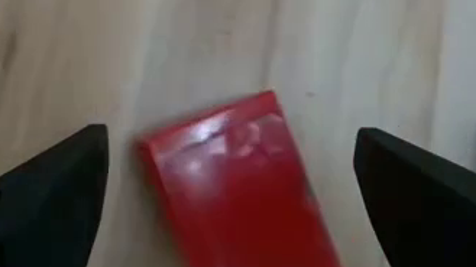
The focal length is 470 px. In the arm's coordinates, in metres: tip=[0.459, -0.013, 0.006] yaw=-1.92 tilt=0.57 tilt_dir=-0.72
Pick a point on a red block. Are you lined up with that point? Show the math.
Red block: pixel (243, 201)
Going straight down, the gripper lands at: (231, 145)
Error right in the picture ≈ 0.003 m
Error up in the picture ≈ -0.013 m
Picture right, in the arm's axes = (cos(yaw), sin(yaw)) = (cos(-1.92), sin(-1.92)) = (-0.342, -0.940)
Picture up, in the arm's axes = (-sin(yaw), cos(yaw)) = (0.940, -0.342)
Move = error right × picture right + error up × picture up = 0.003 × (-0.342, -0.940) + (-0.013) × (0.940, -0.342) = (-0.013, 0.002) m
Goal = tip + move = (0.459, -0.013) + (-0.013, 0.002) = (0.446, -0.011) m
Length of the move = √((-0.013)² + 0.002²) = 0.013 m
Lined up (within 0.02 m)? 0.013 < 0.02, so yes
